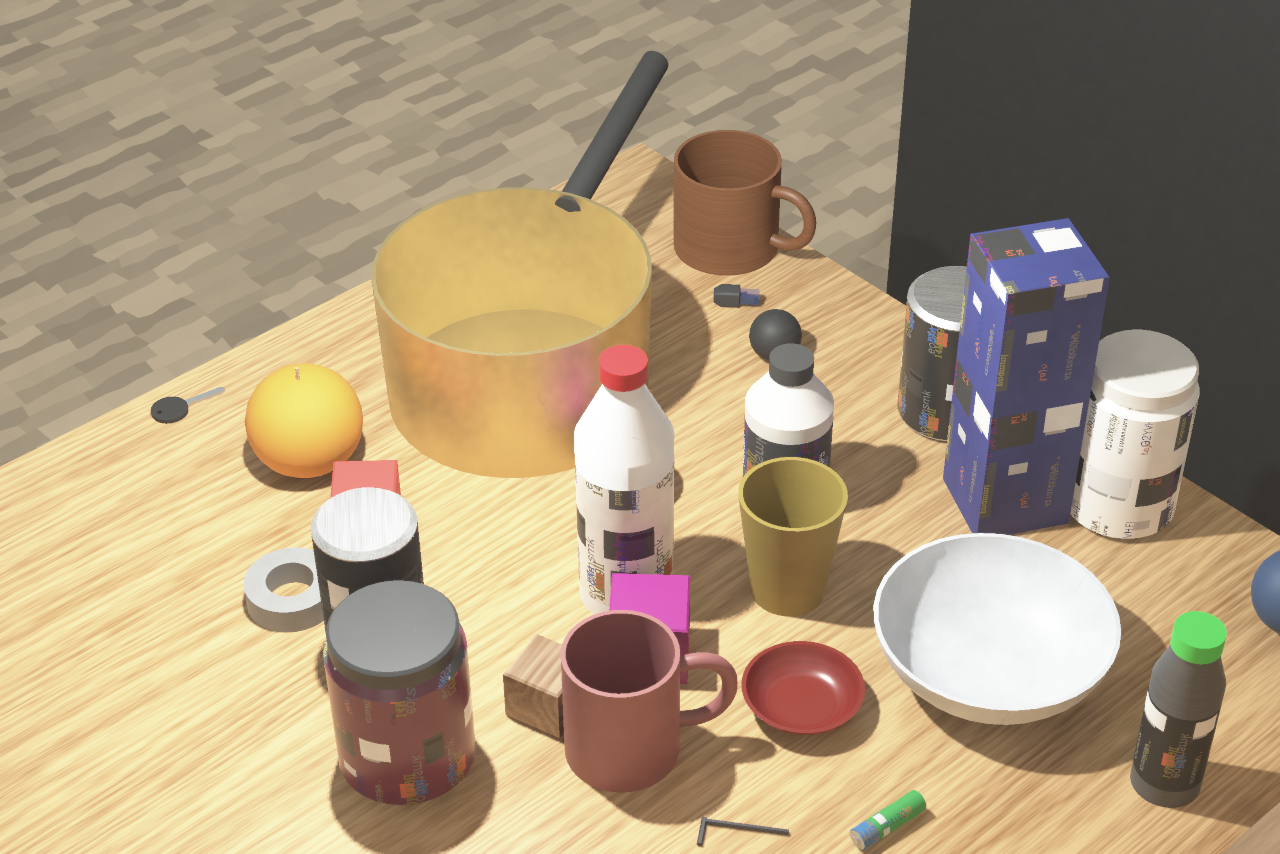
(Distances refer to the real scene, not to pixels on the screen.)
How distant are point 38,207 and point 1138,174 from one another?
1.63 meters

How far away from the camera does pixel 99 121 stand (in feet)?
10.33

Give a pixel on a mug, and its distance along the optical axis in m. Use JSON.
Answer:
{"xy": [634, 722], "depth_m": 1.312}

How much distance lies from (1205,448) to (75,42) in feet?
6.44

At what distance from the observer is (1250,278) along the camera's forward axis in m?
1.91

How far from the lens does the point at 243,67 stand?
10.681ft

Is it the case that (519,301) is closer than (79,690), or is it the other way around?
(79,690)

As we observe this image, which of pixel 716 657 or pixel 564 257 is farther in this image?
pixel 564 257

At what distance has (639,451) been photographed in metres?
1.37

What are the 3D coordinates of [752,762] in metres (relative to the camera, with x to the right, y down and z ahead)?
(0.070, 0.209, 1.370)

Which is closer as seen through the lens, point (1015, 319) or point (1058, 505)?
point (1015, 319)

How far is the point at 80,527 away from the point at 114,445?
0.09 meters

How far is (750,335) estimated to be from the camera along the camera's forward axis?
5.427 ft

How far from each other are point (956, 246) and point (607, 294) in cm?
62.7

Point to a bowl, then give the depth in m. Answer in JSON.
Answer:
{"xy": [996, 627], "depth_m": 1.450}

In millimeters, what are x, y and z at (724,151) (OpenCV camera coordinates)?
(68, -222, 1770)

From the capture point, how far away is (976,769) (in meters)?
1.36

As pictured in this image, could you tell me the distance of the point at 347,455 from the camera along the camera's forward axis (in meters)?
1.55

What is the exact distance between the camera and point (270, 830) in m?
1.33
